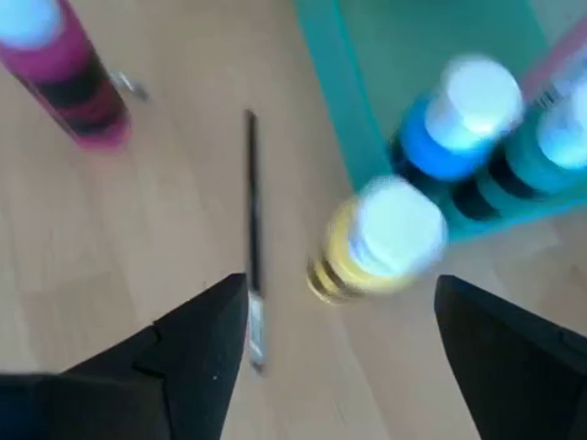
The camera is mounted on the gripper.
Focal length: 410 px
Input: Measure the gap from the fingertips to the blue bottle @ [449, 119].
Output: 0.073 m.
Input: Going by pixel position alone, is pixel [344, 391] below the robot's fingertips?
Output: Yes.
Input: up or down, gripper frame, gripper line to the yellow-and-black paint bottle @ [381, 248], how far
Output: 0.007 m up.
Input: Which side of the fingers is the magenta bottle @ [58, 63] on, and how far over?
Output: 0.106 m left.
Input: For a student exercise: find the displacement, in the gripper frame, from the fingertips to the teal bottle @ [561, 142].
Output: 0.083 m right / 0.031 m up / 0.055 m forward.
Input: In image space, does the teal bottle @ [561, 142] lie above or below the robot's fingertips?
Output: Above.
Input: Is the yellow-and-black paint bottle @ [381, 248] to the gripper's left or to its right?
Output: Right.
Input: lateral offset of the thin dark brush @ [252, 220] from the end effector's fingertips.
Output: 0.040 m left.
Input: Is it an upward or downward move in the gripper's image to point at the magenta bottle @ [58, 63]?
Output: Up.
